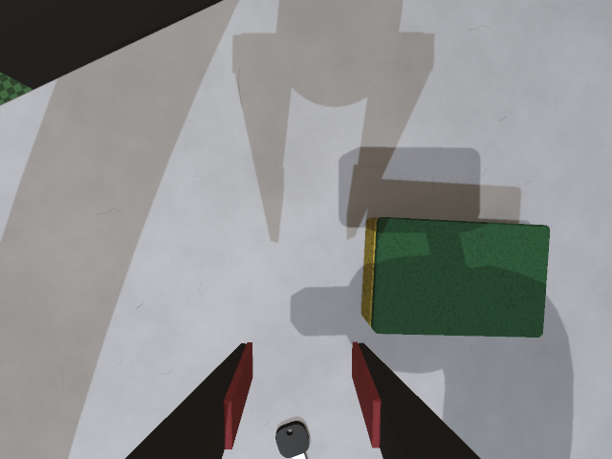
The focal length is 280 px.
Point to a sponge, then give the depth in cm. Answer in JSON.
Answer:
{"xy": [454, 277], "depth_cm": 15.3}

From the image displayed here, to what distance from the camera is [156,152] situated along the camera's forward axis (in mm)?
168

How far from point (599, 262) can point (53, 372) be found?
353 mm

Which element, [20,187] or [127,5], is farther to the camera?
[127,5]

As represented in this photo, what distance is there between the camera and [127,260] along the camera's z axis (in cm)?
16.9

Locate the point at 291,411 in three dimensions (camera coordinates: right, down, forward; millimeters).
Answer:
(-9, 115, 178)

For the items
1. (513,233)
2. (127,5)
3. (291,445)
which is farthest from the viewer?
(127,5)

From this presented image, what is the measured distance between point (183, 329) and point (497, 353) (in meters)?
0.203

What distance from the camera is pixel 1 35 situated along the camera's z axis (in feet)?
1.366

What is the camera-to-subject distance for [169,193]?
170mm

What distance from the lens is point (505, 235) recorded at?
0.505 feet

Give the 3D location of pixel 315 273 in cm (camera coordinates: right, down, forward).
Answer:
(0.6, 2.8, 17.6)

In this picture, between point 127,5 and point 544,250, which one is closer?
point 544,250

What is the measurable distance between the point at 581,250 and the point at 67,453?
1.148ft

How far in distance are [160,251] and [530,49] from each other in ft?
0.873

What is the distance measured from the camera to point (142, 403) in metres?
0.172

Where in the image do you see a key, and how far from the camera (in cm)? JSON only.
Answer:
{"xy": [293, 440], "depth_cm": 17.5}

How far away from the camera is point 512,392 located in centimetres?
18.7

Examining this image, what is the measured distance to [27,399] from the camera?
16.8cm
